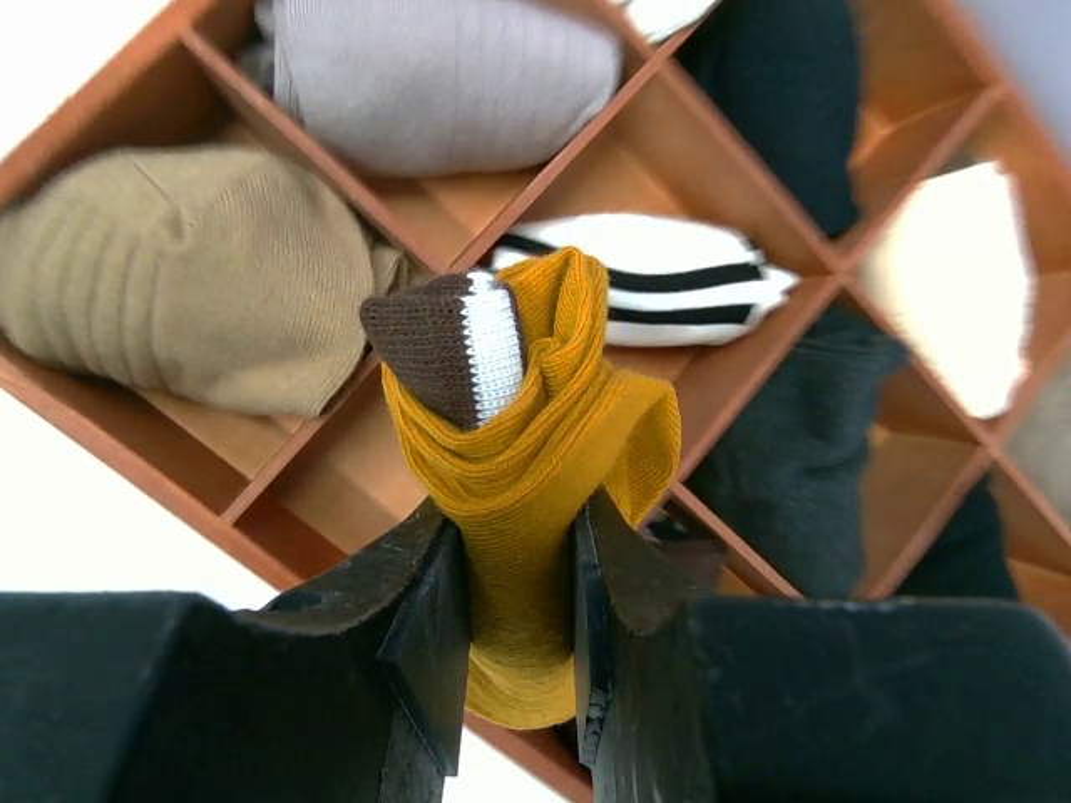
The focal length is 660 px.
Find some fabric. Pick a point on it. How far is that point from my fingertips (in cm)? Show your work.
Where the fingertips would meet: at (525, 479), depth ~ 14.9 cm
Fabric: at (206, 275), depth ~ 14.3 cm
Forward = object depth - fingertip depth = 14.3 - 14.9 = -0.6 cm
Right of the fingertips ~ -6.9 cm
Down from the fingertips ~ -4.5 cm
Total distance = sqrt(forward**2 + right**2 + down**2) = sqrt((-0.6)**2 + (-6.9)**2 + (-4.5)**2) = 8.3 cm
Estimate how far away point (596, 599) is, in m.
0.077
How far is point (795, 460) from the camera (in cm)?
19.6
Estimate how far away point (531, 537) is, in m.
0.116
